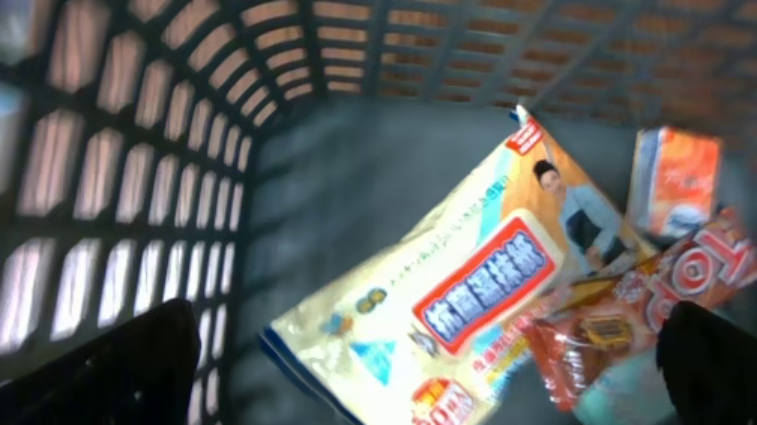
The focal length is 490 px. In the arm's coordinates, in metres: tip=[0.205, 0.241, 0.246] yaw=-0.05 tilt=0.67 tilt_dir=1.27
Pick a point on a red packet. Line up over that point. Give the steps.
Red packet: at (648, 314)
Spot straight below the gripper: (358, 275)
Error right in the picture ≈ 0.183 m
Error up in the picture ≈ -0.025 m
Picture right, in the arm's axes = (cos(yaw), sin(yaw)) = (cos(-0.05), sin(-0.05)) = (0.999, -0.050)
Picture up, in the arm's axes = (-sin(yaw), cos(yaw)) = (0.050, 0.999)
Move = error right × picture right + error up × picture up = 0.183 × (0.999, -0.050) + (-0.025) × (0.050, 0.999) = (0.182, -0.034) m
New position = tip + move = (0.205, 0.241) + (0.182, -0.034) = (0.387, 0.207) m
Length of the move = √(0.182² + (-0.034)²) = 0.185 m
Lined up before the move (within 0.02 m)? 0.185 ≥ 0.02, so no
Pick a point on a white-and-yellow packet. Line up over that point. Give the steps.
White-and-yellow packet: at (452, 292)
Spot straight below the gripper: (358, 275)
Error right in the picture ≈ 0.055 m
Error up in the picture ≈ -0.009 m
Picture right, in the arm's axes = (cos(yaw), sin(yaw)) = (cos(-0.05), sin(-0.05)) = (0.999, -0.050)
Picture up, in the arm's axes = (-sin(yaw), cos(yaw)) = (0.050, 0.999)
Move = error right × picture right + error up × picture up = 0.055 × (0.999, -0.050) + (-0.009) × (0.050, 0.999) = (0.054, -0.012) m
New position = tip + move = (0.205, 0.241) + (0.054, -0.012) = (0.259, 0.229) m
Length of the move = √(0.054² + (-0.012)²) = 0.055 m
Lined up before the move (within 0.02 m)? 0.055 ≥ 0.02, so no
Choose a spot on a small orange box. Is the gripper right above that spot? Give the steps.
Small orange box: at (678, 179)
Spot straight below the gripper: (358, 275)
Error right in the picture ≈ 0.218 m
Error up in the picture ≈ 0.064 m
Picture right, in the arm's axes = (cos(yaw), sin(yaw)) = (cos(-0.05), sin(-0.05)) = (0.999, -0.050)
Picture up, in the arm's axes = (-sin(yaw), cos(yaw)) = (0.050, 0.999)
Move = error right × picture right + error up × picture up = 0.218 × (0.999, -0.050) + 0.064 × (0.050, 0.999) = (0.221, 0.053) m
New position = tip + move = (0.205, 0.241) + (0.221, 0.053) = (0.426, 0.294) m
Length of the move = √(0.221² + 0.053²) = 0.227 m
Lined up (within 0.02 m)? 0.227 ≥ 0.02, so no
